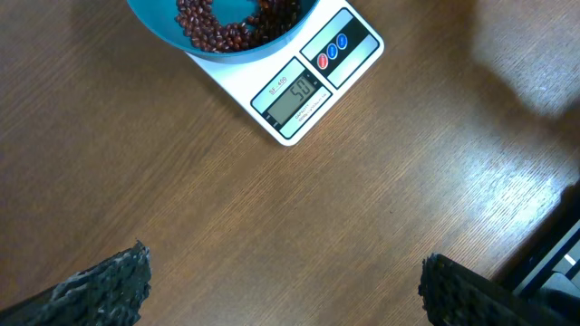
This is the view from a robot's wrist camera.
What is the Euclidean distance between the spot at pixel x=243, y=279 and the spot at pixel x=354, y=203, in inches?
5.7

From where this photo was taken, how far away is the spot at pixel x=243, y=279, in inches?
12.3

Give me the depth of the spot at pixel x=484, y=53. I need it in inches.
12.7

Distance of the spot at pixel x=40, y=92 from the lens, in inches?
12.7

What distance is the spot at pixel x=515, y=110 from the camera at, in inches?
12.6

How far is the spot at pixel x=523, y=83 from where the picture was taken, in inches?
12.6

